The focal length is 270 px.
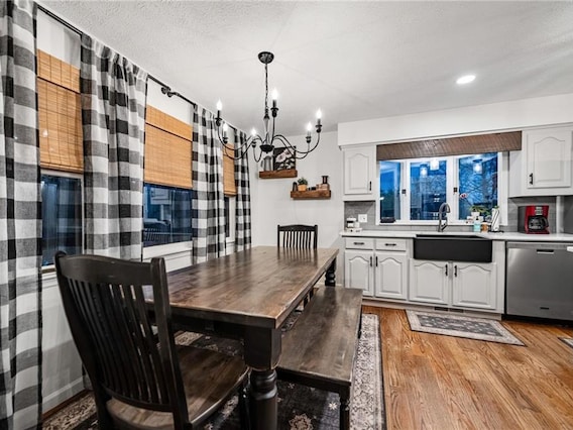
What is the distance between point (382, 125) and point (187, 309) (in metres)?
3.36

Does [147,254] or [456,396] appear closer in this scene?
[456,396]

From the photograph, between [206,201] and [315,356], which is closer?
[315,356]

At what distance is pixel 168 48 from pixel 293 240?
2335mm

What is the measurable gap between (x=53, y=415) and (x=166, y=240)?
1551mm

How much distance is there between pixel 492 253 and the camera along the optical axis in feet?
9.70

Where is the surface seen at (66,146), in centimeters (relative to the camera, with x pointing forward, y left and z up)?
(172, 144, 44)

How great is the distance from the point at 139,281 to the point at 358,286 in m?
3.07

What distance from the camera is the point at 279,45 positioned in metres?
1.98

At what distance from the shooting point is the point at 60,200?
1801mm

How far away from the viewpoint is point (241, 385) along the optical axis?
1.21 metres

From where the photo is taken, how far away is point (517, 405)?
1.67 metres

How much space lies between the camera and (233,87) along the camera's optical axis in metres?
2.65

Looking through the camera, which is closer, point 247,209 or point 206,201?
point 206,201

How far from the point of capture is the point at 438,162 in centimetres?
366

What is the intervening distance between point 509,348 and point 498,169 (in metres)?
2.17

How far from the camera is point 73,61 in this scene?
179cm

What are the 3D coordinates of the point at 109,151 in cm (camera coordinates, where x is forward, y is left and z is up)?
(195, 130, 46)

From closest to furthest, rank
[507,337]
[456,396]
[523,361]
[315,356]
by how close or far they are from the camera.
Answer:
1. [315,356]
2. [456,396]
3. [523,361]
4. [507,337]

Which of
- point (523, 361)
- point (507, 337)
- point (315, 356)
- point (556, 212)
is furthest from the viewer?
point (556, 212)

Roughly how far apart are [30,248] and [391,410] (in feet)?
7.50

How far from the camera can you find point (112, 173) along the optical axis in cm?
195

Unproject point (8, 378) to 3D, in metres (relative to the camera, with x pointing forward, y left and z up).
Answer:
(1.30, 1.37, -0.80)
